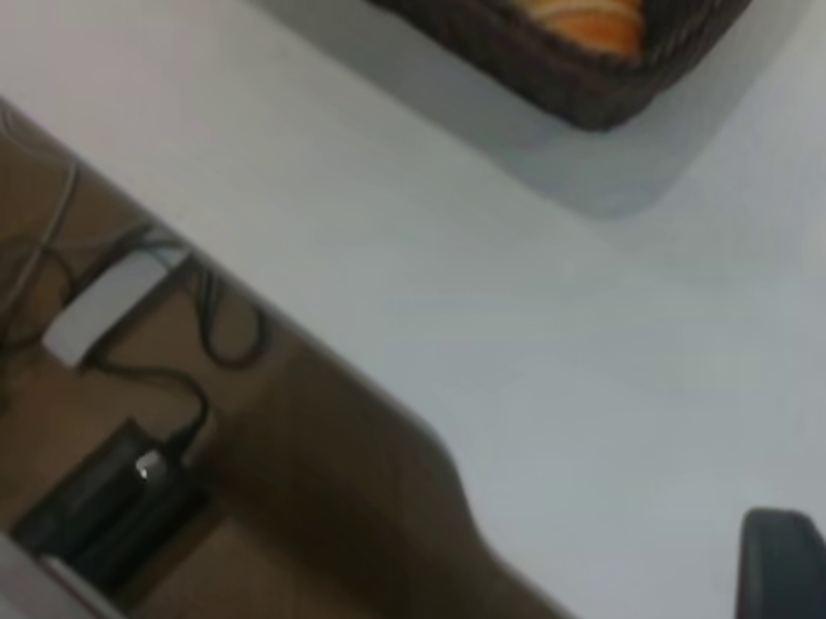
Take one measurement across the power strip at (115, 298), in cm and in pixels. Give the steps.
Real size ~ 7.1 cm
Endpoints: (98, 278), (132, 318)
Size in the image = sqrt((132 - 98)**2 + (318 - 278)**2) = 52 px
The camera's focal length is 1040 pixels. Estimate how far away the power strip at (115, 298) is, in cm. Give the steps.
Depth = focal length * real size / size in the image = 1040 * 7.1 / 52 = 142.0 cm
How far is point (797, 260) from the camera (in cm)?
47.6
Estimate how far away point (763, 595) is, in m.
0.103
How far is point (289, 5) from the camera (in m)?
0.519
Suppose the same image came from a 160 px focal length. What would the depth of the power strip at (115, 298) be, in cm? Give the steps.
Depth = focal length * real size / size in the image = 160 * 7.1 / 52 = 21.8 cm
